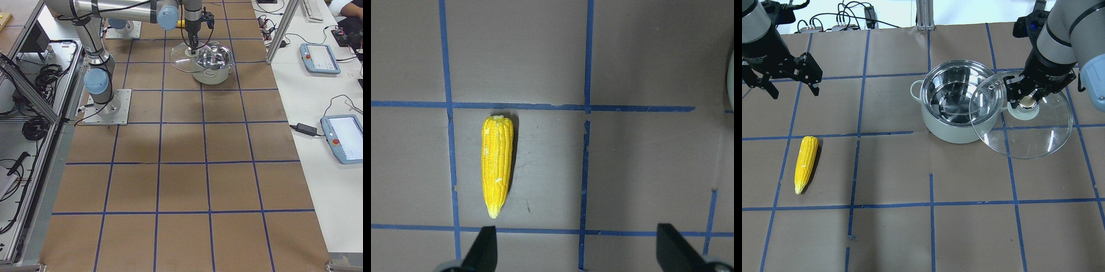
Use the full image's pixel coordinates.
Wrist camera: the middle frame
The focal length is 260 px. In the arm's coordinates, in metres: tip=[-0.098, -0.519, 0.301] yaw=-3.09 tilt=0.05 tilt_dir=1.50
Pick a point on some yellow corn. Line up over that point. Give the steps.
Yellow corn: at (497, 163)
Where the gripper would land: (563, 141)
Gap right in the picture ≈ -0.109 m
Gap up in the picture ≈ -0.028 m
Picture right, in the arm's axes = (cos(yaw), sin(yaw)) = (cos(-3.09), sin(-3.09)) = (-0.999, -0.052)
Picture up, in the arm's axes = (-sin(yaw), cos(yaw)) = (0.052, -0.999)
Move = gap right × picture right + gap up × picture up = -0.109 × (-0.999, -0.052) + (-0.028) × (0.052, -0.999) = (0.107, 0.034) m
New position = tip + move = (-0.098, -0.519) + (0.107, 0.034) = (0.009, -0.485) m
Length of the move = √(0.107² + 0.034²) = 0.112 m
Lined up to begin with (within 0.02 m)? 0.112 ≥ 0.02, so no
